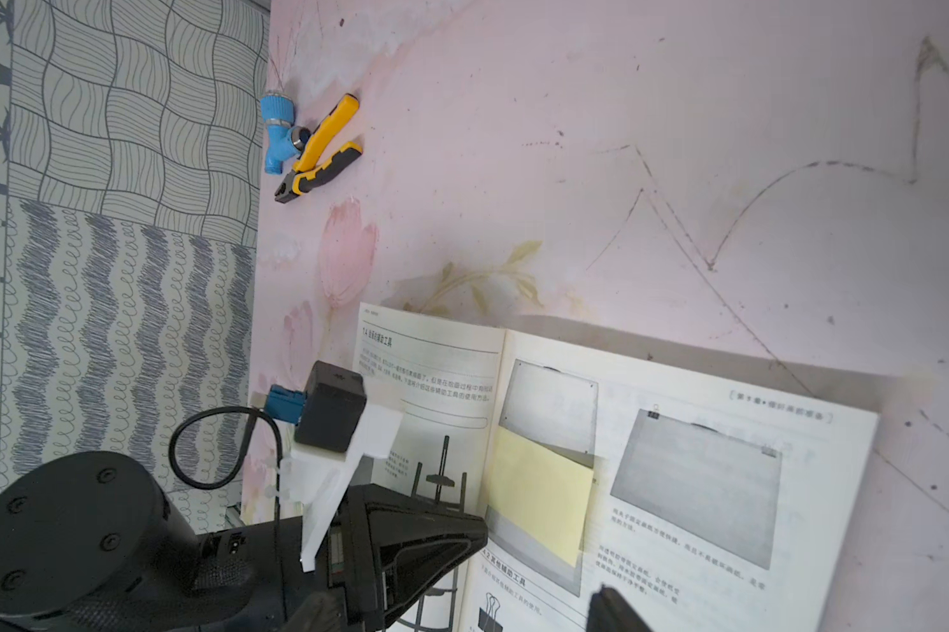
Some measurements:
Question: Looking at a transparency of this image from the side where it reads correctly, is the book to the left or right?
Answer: right

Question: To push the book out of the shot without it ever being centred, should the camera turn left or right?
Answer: left

